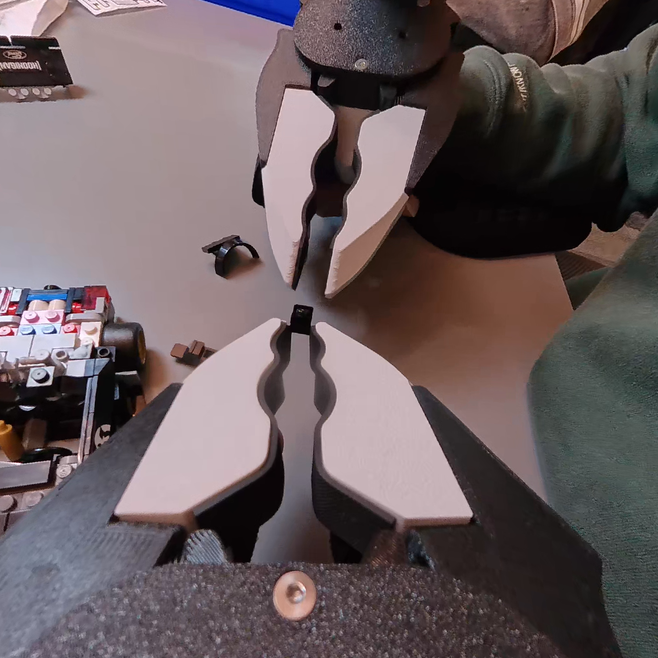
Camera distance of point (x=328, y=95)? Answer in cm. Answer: Roughly 18.0 cm
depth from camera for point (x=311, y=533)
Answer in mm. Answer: Roughly 145 mm
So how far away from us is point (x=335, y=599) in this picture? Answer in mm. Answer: Roughly 46 mm
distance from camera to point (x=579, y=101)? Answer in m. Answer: Roughly 0.272 m
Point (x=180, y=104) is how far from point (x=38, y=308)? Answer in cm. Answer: Roughly 26.5 cm
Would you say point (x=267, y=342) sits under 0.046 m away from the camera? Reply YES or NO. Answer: NO
